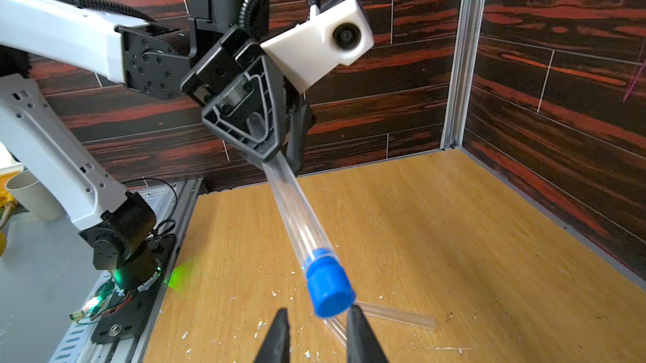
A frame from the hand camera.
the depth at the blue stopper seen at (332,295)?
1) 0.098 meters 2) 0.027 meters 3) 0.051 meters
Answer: 1
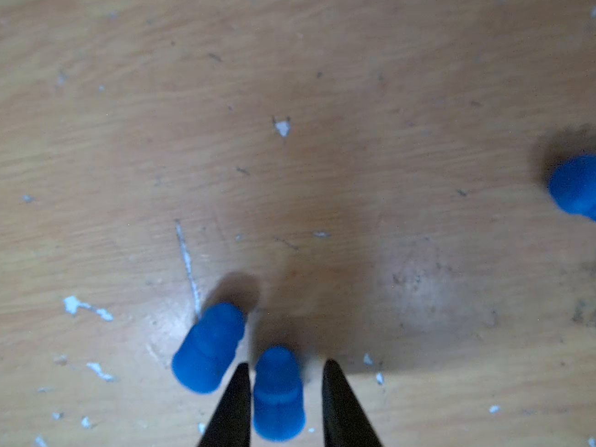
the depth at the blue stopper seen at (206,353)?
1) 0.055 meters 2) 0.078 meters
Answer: 2
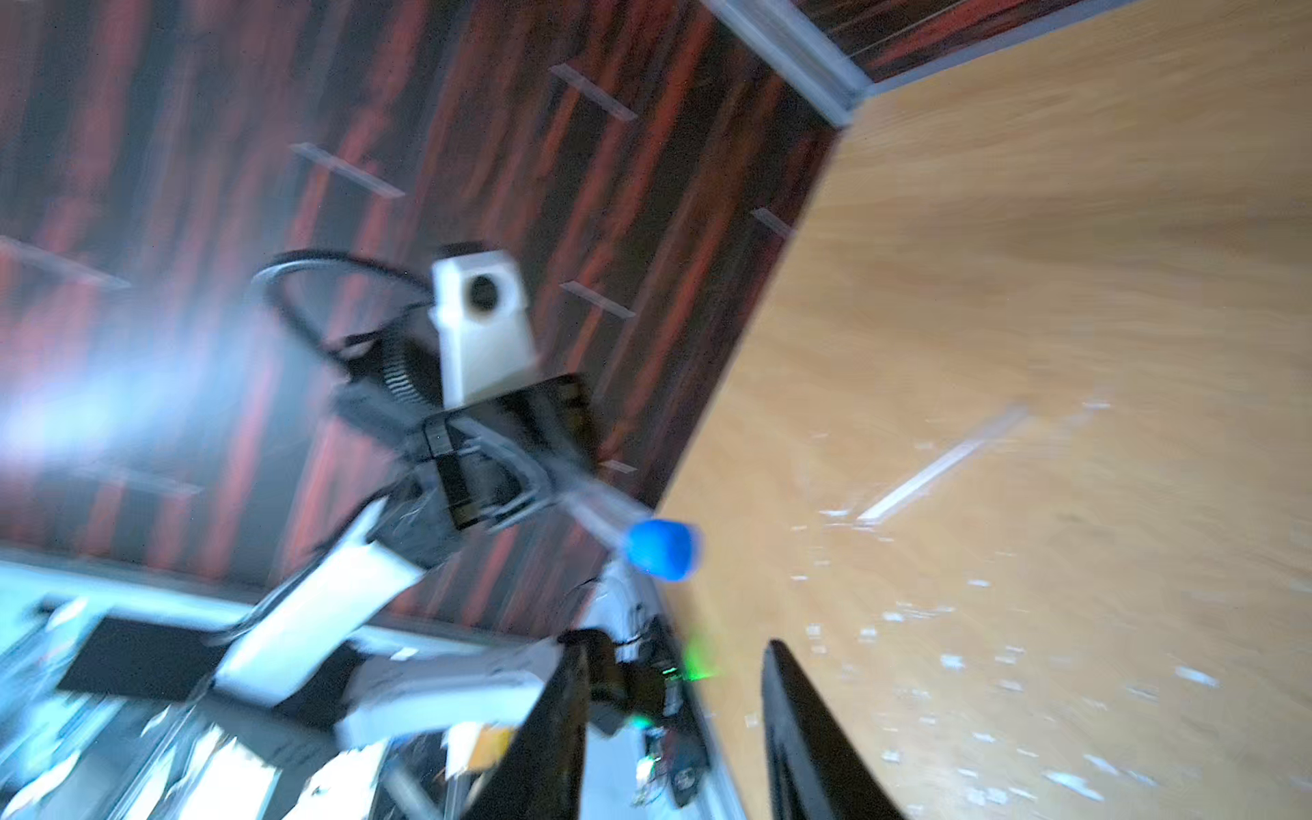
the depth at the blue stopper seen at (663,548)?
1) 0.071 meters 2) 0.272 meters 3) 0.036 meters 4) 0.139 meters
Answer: 4
